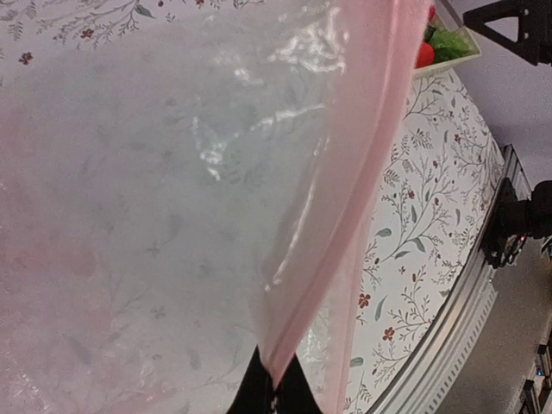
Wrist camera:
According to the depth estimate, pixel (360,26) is 36.3 centimetres from the camera.
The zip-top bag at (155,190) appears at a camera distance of 24.7 centimetres.
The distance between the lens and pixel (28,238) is 19.6 centimetres.
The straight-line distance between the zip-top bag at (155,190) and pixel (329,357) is 25.0 centimetres.
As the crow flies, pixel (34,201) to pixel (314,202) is 27.4 centimetres.
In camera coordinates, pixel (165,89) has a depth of 26.3 centimetres.
